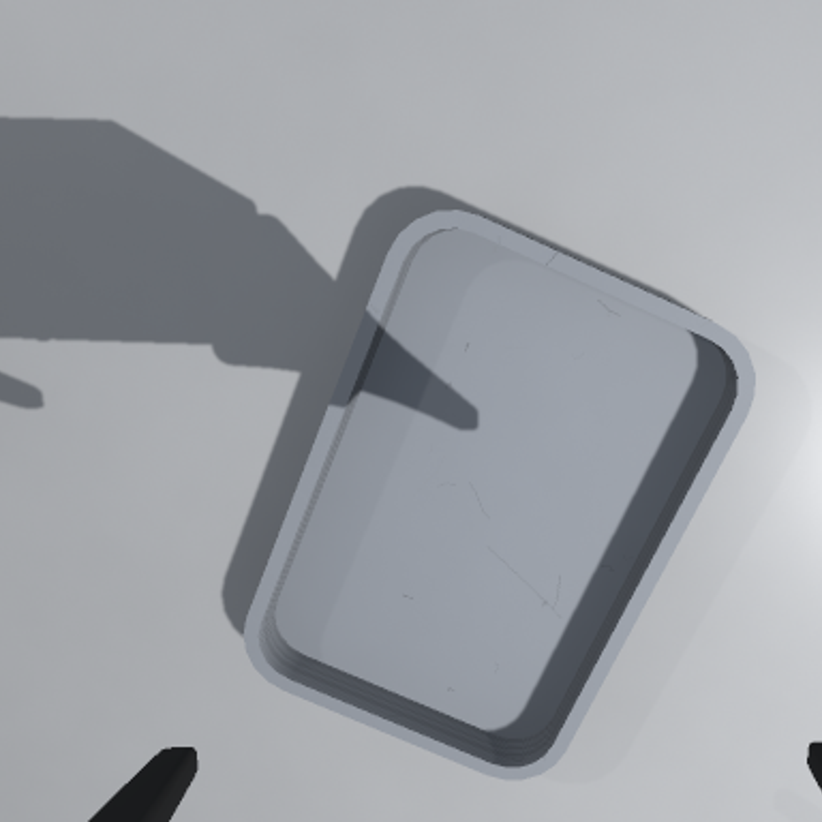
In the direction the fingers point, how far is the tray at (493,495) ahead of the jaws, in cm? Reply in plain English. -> 9.2 centimetres along the approach axis.
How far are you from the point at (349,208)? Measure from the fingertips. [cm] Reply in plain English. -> The gap is 13.4 centimetres.
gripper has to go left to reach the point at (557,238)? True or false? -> false
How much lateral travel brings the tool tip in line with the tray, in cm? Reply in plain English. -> Roughly 0.3 centimetres to the left for the tray.
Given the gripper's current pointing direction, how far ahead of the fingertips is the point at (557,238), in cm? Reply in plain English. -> Roughly 9.4 centimetres.
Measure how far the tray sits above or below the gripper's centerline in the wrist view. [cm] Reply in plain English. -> Estimate: 0.8 centimetres up.
